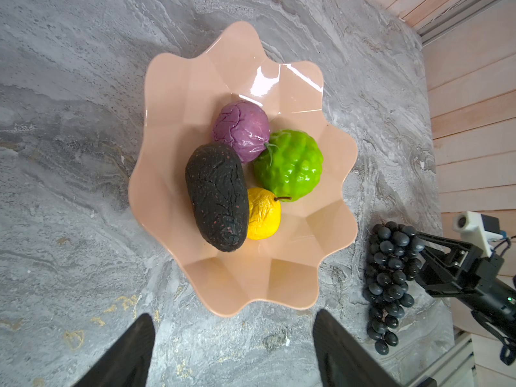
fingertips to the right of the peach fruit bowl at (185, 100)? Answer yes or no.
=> Yes
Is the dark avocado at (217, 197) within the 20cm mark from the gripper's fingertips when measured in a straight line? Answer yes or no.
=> Yes
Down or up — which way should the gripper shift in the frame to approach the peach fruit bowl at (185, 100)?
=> Up
